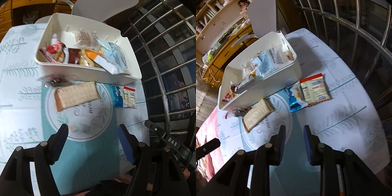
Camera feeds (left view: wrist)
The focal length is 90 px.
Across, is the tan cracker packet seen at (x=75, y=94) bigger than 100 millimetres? no
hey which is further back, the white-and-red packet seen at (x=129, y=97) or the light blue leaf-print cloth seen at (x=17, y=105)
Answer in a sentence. That would be the white-and-red packet.
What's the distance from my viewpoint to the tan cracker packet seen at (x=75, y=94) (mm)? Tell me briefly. 248 millimetres from the camera.
